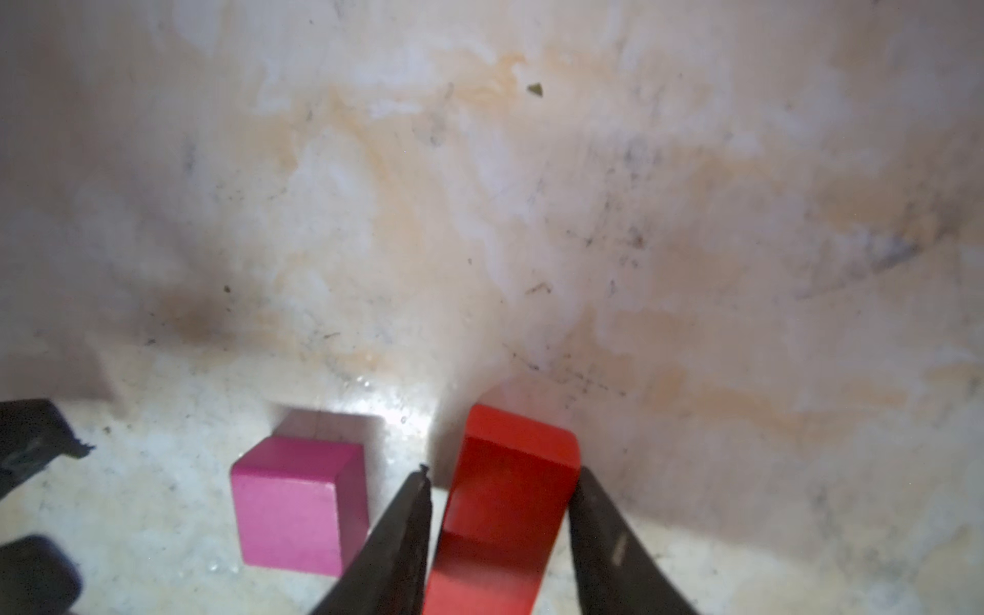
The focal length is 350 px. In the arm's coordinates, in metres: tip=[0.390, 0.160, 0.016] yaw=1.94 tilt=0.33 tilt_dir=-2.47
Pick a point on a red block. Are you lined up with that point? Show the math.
Red block: pixel (511, 533)
Going straight down, the gripper lands at: (495, 500)
Offset right in the image ≈ 0.004 m
Offset up in the image ≈ -0.003 m
Image right, in the arm's axes = (cos(yaw), sin(yaw)) = (cos(1.94), sin(1.94)) = (-0.361, 0.933)
Image up, in the arm's axes = (-sin(yaw), cos(yaw)) = (-0.933, -0.361)
Move = offset right × image right + offset up × image up = 0.004 × (-0.361, 0.933) + (-0.003) × (-0.933, -0.361) = (0.001, 0.005) m
Target = tip + move = (0.390, 0.160) + (0.001, 0.005) = (0.391, 0.165) m
Length of the move = √(0.001² + 0.005²) = 0.005 m
Lined up (within 0.02 m)? 0.005 < 0.02, so yes
